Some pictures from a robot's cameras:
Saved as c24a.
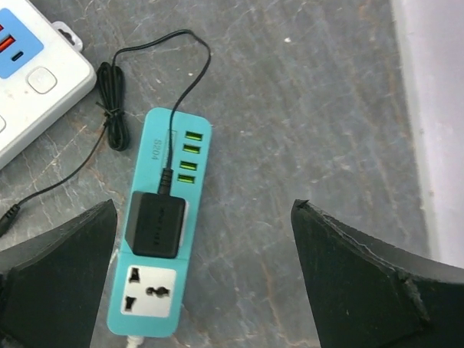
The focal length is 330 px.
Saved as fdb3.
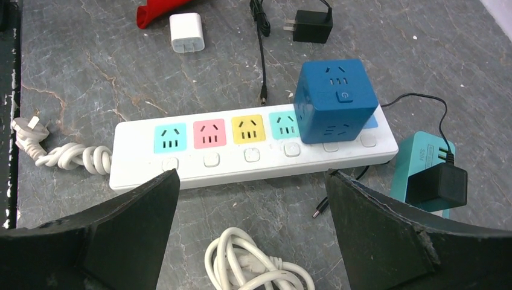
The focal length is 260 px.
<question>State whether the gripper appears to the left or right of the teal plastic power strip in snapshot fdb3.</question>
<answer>left</answer>
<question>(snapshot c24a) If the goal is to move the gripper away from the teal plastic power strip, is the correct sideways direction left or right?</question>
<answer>right</answer>
